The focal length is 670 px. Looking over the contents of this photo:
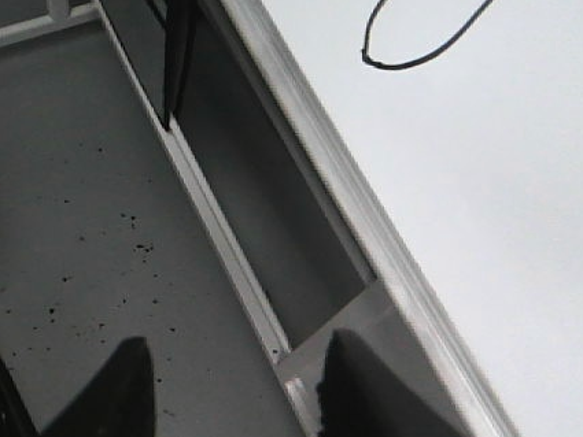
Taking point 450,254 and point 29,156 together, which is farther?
point 29,156

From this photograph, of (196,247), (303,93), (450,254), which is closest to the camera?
(450,254)

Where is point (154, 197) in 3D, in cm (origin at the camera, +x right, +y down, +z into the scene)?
(-24.7, -3.7, 119.5)

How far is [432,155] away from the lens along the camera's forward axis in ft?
1.03

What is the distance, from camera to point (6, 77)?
1239 millimetres

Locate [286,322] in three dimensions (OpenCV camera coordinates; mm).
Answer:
(-6, 105, 679)

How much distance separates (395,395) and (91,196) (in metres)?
1.15

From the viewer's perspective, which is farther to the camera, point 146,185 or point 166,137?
point 146,185

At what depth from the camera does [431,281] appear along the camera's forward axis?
0.32 meters

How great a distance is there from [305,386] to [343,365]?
1.965ft

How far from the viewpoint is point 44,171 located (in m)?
1.19

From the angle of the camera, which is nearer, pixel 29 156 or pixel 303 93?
pixel 303 93

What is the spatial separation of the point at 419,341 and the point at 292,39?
16.7cm

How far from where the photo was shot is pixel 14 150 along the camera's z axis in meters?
1.19

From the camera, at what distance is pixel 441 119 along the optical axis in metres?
0.31

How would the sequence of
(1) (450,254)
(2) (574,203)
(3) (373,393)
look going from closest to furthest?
(3) (373,393)
(2) (574,203)
(1) (450,254)

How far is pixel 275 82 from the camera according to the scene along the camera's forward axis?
35.6 centimetres

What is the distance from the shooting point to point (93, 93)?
1.25 meters

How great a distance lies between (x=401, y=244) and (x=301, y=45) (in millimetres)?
116

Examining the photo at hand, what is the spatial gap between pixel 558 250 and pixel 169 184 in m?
0.98

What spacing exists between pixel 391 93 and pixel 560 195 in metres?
0.09

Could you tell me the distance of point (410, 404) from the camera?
0.09 meters

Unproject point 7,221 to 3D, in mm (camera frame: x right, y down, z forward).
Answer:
(-494, 5, 1144)
